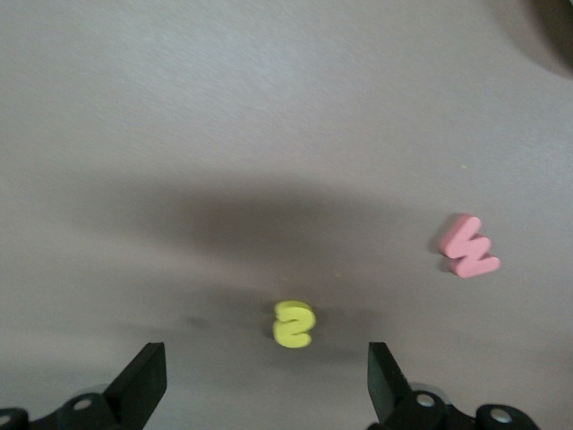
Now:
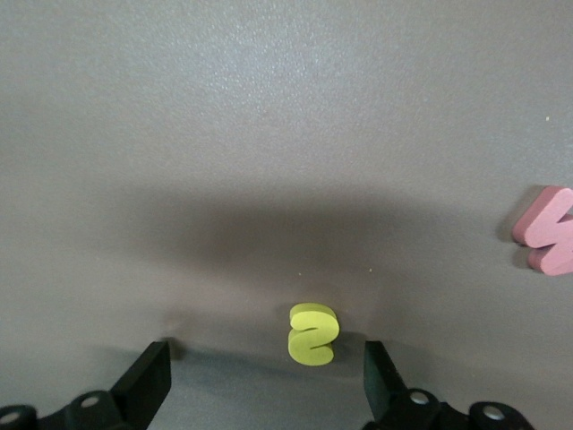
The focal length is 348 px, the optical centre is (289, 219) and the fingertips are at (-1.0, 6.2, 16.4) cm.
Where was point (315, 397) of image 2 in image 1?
[294, 371]
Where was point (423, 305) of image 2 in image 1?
[376, 301]
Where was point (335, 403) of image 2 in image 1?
[310, 375]
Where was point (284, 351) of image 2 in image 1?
[271, 337]
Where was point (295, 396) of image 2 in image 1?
[279, 371]
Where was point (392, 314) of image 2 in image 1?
[354, 309]
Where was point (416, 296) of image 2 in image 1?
[371, 293]
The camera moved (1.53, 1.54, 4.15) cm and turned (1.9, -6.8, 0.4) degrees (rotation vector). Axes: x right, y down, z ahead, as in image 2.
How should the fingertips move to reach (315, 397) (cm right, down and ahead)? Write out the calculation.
Same point in image 1: (294, 371)
Lens distortion: small
Corrected for the turn = (294, 371) rotated by (-1.9, 6.8, -0.4) degrees = (337, 386)
Shift in x = 337 - 315 = 22 px
Pixels from centre = 337 - 289 = 48 px
Depth = (focal length * move right - pixels from centre * move ahead) / shift = (348 * 1.53 - 48 * 4.15) / 22 = (532.44 - 199.2) / 22 = 333.24 / 22 = 15.1 cm
Right of the camera = (x - centre x) * depth / focal length = (315 - 289) * 15.1 / 348 = 1.1 cm
Down from the camera = (y - centre y) * depth / focal length = (397 - 219) * 15.1 / 348 = 7.7 cm
Offset = (right, down, depth) - fingertips = (1.1, 7.7, 15.1) - (-1.0, 6.2, 16.4) = (2.1, 1.5, -1.3) cm
Between the fingers? maybe
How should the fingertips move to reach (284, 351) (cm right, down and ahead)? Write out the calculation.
Same point in image 1: (271, 337)
Lens distortion: small
Corrected for the turn = (271, 337) rotated by (-1.9, 6.8, -0.4) degrees = (313, 350)
Shift in x = 313 - 284 = 29 px
Pixels from centre = 313 - 289 = 24 px
Depth = (focal length * move right - pixels from centre * move ahead) / shift = (348 * 1.53 - 24 * 4.15) / 29 = (532.44 - 99.6) / 29 = 432.84 / 29 = 14.9 cm
Right of the camera = (x - centre x) * depth / focal length = (284 - 289) * 14.9 / 348 = -0.2 cm
Down from the camera = (y - centre y) * depth / focal length = (351 - 219) * 14.9 / 348 = 5.7 cm
Offset = (right, down, depth) - fingertips = (-0.2, 5.7, 14.9) - (-1.0, 6.2, 16.4) = (0.8, -0.5, -1.5) cm
Between the fingers? yes
